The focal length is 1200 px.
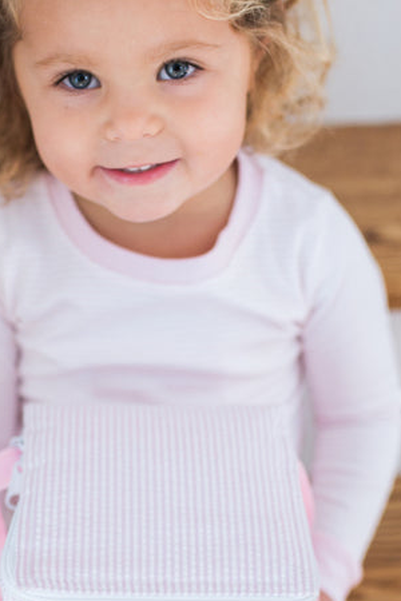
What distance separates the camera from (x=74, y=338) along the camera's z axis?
35.4 inches

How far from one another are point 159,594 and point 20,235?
347 millimetres

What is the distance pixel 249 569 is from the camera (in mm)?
671

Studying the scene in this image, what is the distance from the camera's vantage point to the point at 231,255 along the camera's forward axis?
900mm

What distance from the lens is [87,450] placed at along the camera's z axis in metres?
0.73

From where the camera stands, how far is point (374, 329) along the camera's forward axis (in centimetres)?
93

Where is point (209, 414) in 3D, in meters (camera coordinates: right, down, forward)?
(0.01, 0.07, 0.77)

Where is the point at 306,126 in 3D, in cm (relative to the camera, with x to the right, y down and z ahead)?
(8, -14, 99)

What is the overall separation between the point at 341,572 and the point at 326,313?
0.20 m

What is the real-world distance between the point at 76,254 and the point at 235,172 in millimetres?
139

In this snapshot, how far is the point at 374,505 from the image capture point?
0.93 meters

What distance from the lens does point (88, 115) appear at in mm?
783

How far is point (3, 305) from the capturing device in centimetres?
91

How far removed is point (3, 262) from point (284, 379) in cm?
24

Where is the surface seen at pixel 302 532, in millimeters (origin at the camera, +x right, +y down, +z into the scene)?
(60, 136, 700)

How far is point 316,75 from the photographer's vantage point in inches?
36.2

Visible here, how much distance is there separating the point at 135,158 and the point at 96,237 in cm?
13

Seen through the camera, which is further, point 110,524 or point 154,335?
point 154,335

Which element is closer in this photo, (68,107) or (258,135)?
(68,107)

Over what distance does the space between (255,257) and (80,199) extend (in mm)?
139

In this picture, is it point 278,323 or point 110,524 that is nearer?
point 110,524
